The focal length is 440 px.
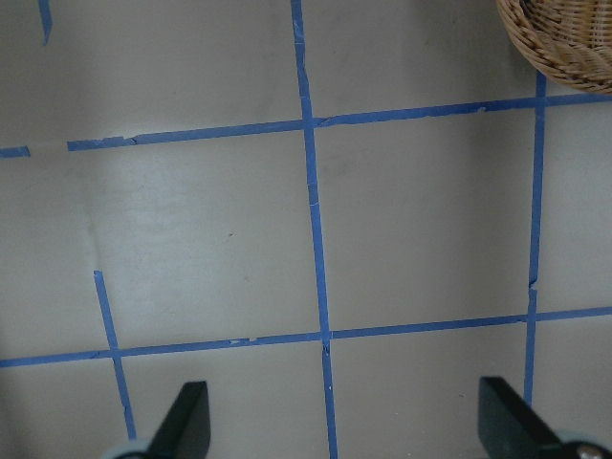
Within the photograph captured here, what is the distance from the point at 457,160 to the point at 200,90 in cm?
27.1

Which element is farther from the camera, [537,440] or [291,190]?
[291,190]

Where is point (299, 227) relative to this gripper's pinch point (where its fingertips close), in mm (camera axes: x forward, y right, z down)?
(317, -20, -62)

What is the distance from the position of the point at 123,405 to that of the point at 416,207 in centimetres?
41.4

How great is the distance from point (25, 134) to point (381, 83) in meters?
0.364

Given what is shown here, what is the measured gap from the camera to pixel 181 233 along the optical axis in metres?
0.477

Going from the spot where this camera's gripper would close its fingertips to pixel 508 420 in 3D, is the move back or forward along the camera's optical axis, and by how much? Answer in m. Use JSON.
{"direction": "back", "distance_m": 0.037}

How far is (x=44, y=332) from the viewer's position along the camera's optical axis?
19.83 inches

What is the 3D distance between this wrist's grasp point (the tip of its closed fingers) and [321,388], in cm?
39.2

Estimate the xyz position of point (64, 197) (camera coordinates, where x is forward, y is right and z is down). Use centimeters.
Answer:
(46.6, -25.5, -3.5)

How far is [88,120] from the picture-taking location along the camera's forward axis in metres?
0.447

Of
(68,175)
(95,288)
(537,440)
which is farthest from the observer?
(95,288)

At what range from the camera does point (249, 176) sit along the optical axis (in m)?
0.462

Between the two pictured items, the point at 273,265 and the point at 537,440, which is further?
the point at 273,265

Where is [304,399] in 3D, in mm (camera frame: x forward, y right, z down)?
(533, -3, 202)

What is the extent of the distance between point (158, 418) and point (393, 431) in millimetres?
288

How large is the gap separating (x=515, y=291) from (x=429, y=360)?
0.127m

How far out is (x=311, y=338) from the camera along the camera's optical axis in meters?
0.512

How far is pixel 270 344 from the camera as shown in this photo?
513 mm

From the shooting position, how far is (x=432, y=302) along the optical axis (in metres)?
0.503

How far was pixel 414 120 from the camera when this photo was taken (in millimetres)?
450

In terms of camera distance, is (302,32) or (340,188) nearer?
(302,32)

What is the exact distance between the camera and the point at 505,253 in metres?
0.488

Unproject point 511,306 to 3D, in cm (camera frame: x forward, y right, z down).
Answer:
(50.6, 23.2, 8.6)

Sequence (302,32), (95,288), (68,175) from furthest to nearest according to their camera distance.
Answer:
(95,288)
(68,175)
(302,32)

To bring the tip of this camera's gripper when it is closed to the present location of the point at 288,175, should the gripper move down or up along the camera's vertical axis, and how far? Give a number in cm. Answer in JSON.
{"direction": "up", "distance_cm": 11.6}

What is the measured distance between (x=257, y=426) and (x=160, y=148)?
347mm
